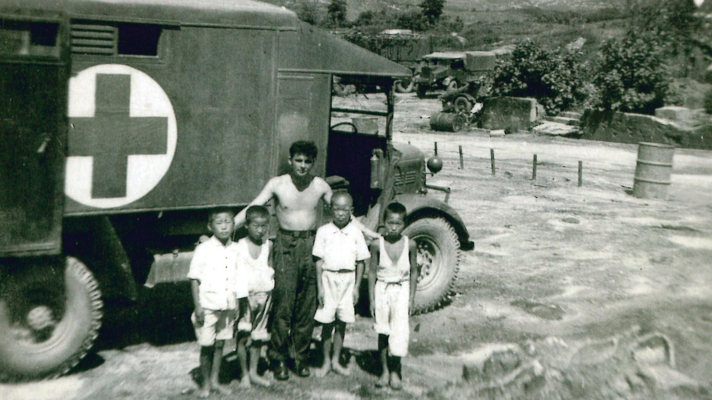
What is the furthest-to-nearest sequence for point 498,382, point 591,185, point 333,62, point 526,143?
point 526,143
point 591,185
point 333,62
point 498,382

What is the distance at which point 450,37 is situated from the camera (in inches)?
1444

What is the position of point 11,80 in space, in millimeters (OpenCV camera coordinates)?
(-2150, -746, 4289)

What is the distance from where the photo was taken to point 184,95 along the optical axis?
203 inches

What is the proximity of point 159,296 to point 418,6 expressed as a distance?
59548mm

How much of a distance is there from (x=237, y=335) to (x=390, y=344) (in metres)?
1.06

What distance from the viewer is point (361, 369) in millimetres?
5152

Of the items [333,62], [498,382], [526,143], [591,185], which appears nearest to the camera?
[498,382]

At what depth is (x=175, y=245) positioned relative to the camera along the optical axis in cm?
551

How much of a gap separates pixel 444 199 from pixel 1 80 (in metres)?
8.43

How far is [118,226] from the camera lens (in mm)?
5148

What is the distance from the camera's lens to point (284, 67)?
5.51 m

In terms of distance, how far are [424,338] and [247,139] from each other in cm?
226

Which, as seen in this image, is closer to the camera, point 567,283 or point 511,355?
point 511,355

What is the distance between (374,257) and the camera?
16.0 feet

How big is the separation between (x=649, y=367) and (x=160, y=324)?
3997mm

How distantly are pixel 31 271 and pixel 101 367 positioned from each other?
93cm

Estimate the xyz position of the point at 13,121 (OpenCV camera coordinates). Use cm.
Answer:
(-216, -49, 434)

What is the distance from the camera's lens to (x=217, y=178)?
17.7 feet

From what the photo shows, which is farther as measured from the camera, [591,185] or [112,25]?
[591,185]

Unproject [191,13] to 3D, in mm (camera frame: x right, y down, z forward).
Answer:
(-1216, -1380, 5094)

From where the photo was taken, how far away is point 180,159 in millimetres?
5207

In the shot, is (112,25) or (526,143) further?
(526,143)
